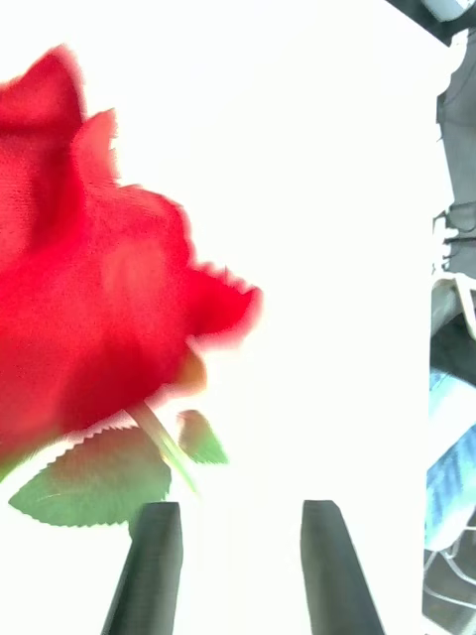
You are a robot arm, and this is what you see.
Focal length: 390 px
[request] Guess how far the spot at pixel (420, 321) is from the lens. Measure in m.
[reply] about 0.193 metres
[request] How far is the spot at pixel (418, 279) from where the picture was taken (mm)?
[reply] about 190 millimetres
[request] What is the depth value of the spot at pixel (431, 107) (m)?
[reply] about 0.176 metres
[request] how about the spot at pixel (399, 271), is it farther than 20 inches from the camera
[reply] no
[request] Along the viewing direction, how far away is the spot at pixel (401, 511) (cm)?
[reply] about 20.7 centimetres
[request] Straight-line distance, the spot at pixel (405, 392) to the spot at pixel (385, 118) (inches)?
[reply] about 5.3 inches
